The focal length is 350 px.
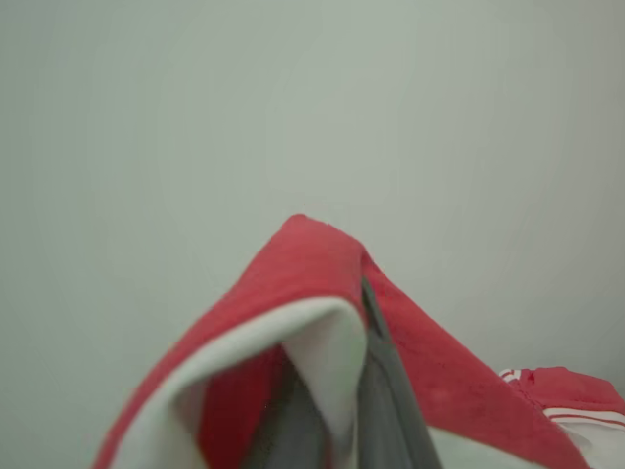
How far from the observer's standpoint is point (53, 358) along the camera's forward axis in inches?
27.82

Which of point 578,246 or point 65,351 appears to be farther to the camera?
point 65,351

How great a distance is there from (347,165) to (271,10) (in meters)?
0.295

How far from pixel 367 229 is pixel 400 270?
0.324ft

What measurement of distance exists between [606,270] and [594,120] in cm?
27.9

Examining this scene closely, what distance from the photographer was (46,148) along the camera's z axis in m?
0.687

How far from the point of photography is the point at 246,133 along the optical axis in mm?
655

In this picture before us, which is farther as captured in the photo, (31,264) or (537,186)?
(31,264)

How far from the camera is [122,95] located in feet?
2.197

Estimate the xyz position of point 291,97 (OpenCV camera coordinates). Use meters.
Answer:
(-0.037, -0.243, 0.644)

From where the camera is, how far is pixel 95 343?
697 mm

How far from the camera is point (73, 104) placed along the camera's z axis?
67.8 cm

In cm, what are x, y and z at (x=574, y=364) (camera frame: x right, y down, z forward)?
(50.5, 25.1, 60.2)

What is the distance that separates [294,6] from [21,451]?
1027mm

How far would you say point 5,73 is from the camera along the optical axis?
0.681 meters

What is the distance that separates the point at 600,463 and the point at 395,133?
54.3 centimetres

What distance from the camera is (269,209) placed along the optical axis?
656mm

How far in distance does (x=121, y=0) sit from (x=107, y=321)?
57.9 centimetres

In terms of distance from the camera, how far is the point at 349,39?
0.629m

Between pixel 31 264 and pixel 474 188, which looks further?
pixel 31 264

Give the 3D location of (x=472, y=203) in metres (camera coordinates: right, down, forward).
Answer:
(0.291, -0.058, 0.617)
